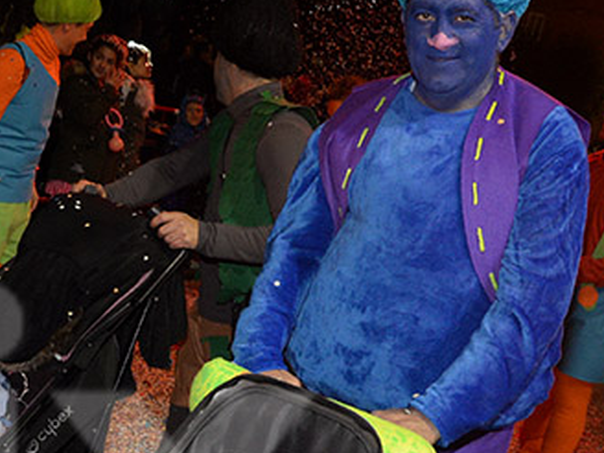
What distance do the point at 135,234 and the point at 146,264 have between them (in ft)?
0.40

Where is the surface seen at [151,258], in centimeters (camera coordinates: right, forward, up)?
(-48, 317, -10)

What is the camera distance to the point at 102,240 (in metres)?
3.19

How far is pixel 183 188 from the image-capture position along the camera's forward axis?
4.02m

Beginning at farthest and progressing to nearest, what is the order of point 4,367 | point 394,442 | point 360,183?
point 4,367 → point 360,183 → point 394,442

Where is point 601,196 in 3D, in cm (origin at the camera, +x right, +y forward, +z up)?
(153, 552, 14)

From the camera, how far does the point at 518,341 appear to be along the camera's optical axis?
2.36 m

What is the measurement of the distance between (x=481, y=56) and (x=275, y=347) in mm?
878

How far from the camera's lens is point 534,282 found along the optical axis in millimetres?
2363

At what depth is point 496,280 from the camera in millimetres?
2422

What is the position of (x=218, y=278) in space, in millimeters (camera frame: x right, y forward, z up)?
(-315, 3737, -196)

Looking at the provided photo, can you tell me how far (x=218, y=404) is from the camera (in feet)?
7.72

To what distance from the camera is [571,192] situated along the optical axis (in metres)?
2.42

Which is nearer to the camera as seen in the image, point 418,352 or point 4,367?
point 418,352

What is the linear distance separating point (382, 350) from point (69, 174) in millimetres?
5223

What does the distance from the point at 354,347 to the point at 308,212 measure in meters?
0.40

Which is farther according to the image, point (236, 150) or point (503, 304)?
point (236, 150)

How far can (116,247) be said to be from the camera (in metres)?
3.17

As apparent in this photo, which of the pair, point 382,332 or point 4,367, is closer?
point 382,332

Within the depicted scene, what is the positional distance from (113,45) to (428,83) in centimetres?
529

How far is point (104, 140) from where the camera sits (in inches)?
295

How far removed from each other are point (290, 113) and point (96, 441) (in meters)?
1.30

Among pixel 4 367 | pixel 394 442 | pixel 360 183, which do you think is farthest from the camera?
pixel 4 367
